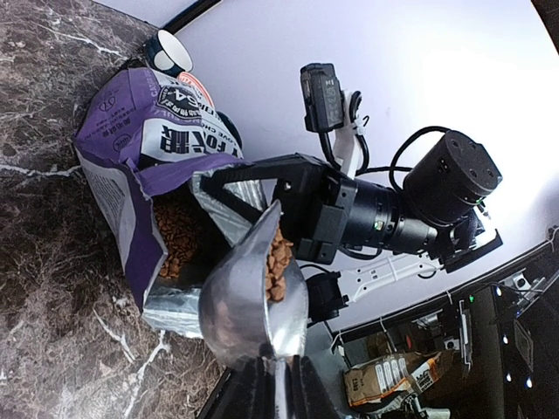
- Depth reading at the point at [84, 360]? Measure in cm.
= 21.9
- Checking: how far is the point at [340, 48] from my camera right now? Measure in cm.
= 64.1
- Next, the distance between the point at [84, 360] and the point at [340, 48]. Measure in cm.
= 76.0
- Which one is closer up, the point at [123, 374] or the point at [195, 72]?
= point at [123, 374]
